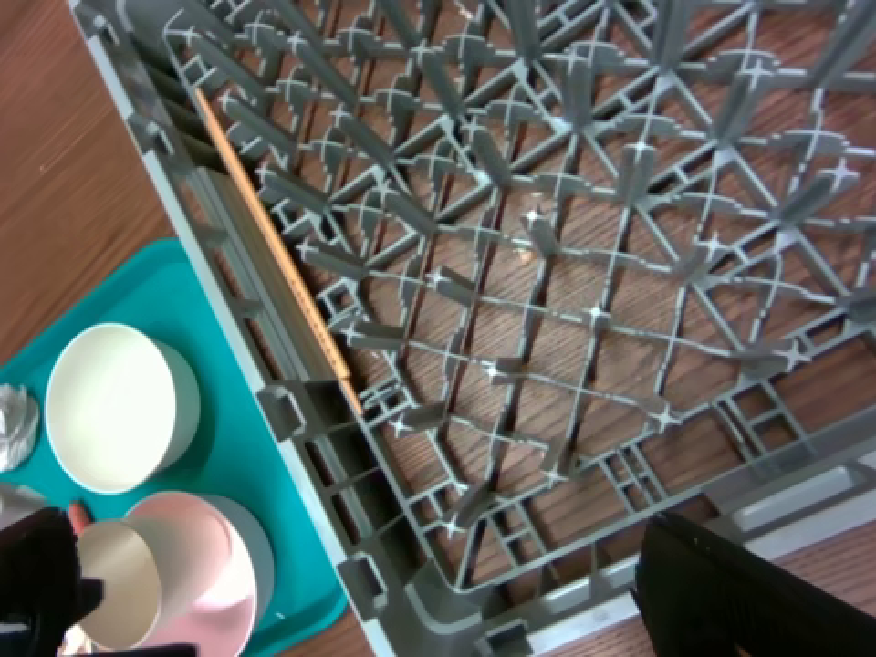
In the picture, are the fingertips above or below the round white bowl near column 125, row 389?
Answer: below
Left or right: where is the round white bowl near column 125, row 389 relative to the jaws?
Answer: left
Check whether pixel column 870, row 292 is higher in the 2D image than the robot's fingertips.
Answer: yes
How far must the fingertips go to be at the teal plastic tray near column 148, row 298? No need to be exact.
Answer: 41 cm
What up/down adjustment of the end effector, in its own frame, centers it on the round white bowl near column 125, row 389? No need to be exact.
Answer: 15 cm down
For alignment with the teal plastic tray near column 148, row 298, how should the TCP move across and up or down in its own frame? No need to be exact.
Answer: 17 cm left and 10 cm down
